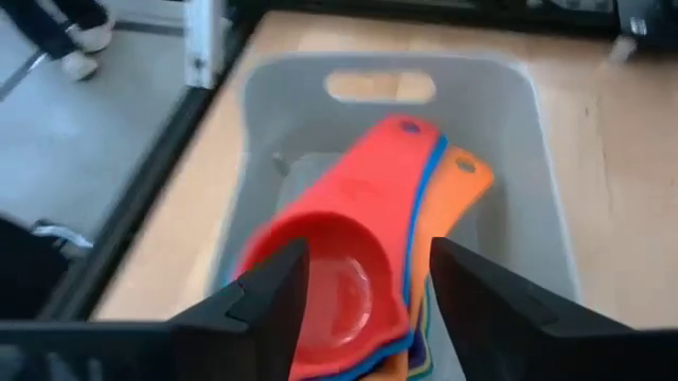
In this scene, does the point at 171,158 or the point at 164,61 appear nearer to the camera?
the point at 171,158

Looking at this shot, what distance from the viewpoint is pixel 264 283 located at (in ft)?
0.228

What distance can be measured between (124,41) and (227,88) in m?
1.602

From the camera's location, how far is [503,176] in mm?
161

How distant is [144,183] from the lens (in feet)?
0.752

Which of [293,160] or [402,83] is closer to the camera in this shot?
[293,160]

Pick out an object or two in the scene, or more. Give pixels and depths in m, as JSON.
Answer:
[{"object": "basket", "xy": [519, 159], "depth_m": 0.146}]

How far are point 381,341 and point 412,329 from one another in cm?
1.2

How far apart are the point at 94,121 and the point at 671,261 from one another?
1.606 meters

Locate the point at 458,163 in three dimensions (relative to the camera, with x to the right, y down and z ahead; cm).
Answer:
(5.2, -1.0, 14.7)

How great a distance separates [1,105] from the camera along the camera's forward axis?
138.4 cm

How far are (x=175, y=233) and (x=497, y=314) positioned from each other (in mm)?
198

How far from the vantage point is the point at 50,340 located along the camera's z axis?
3.3 cm

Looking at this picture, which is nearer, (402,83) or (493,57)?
(493,57)

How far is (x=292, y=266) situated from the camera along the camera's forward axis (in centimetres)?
7.8

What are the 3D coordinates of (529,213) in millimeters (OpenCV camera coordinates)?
(78, 10, 138)

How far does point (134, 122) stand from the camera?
1281 mm

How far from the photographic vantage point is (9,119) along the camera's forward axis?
1.341m
